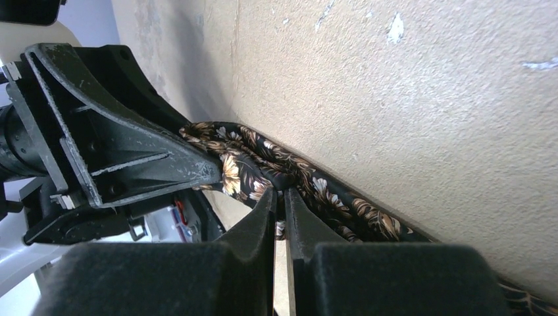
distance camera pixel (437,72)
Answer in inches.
3.0 inches.
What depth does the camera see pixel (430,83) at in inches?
3.1 inches.
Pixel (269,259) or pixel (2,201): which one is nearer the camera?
Pixel (269,259).
